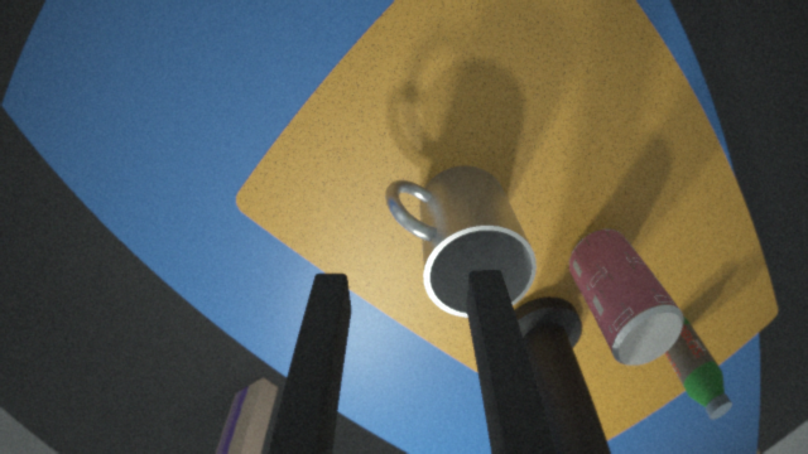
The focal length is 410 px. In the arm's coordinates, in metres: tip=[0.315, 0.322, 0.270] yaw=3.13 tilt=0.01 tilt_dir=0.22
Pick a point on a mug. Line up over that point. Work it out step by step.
Mug: at (456, 215)
Spot straight below the gripper: (406, 141)
Error right in the image ≈ 0.031 m
Error up in the image ≈ -0.026 m
Image right, in the arm's axes = (cos(yaw), sin(yaw)) = (cos(3.13), sin(3.13)) = (-1.000, 0.012)
Image up, in the arm's axes = (-sin(yaw), cos(yaw)) = (-0.012, -1.000)
Move = error right * image right + error up * image up = 0.031 * (-1.000, 0.012) + (-0.026) * (-0.012, -1.000) = (-0.031, 0.026) m
Goal = tip + move = (0.315, 0.322) + (-0.031, 0.026) = (0.284, 0.348) m
Length of the move = sqrt((-0.031)^2 + 0.026^2) = 0.040 m
Already lined up (within 0.02 m)? 0.040 >= 0.02, so no
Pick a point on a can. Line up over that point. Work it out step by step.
Can: at (625, 298)
Spot straight below the gripper: (406, 141)
Error right in the image ≈ 0.168 m
Error up in the image ≈ -0.091 m
Image right, in the arm's axes = (cos(yaw), sin(yaw)) = (cos(3.13), sin(3.13)) = (-1.000, 0.012)
Image up, in the arm's axes = (-sin(yaw), cos(yaw)) = (-0.012, -1.000)
Move = error right * image right + error up * image up = 0.168 * (-1.000, 0.012) + (-0.091) * (-0.012, -1.000) = (-0.167, 0.093) m
Goal = tip + move = (0.315, 0.322) + (-0.167, 0.093) = (0.148, 0.415) m
Length of the move = sqrt((-0.167)^2 + 0.093^2) = 0.191 m
Already lined up (within 0.02 m)? 0.191 >= 0.02, so no
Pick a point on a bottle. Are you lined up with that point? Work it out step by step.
Bottle: at (698, 371)
Spot straight below the gripper: (406, 141)
Error right in the image ≈ 0.324 m
Error up in the image ≈ -0.222 m
Image right, in the arm's axes = (cos(yaw), sin(yaw)) = (cos(3.13), sin(3.13)) = (-1.000, 0.012)
Image up, in the arm's axes = (-sin(yaw), cos(yaw)) = (-0.012, -1.000)
Move = error right * image right + error up * image up = 0.324 * (-1.000, 0.012) + (-0.222) * (-0.012, -1.000) = (-0.321, 0.226) m
Goal = tip + move = (0.315, 0.322) + (-0.321, 0.226) = (-0.006, 0.548) m
Length of the move = sqrt((-0.321)^2 + 0.226^2) = 0.393 m
Lined up (within 0.02 m)? 0.393 >= 0.02, so no
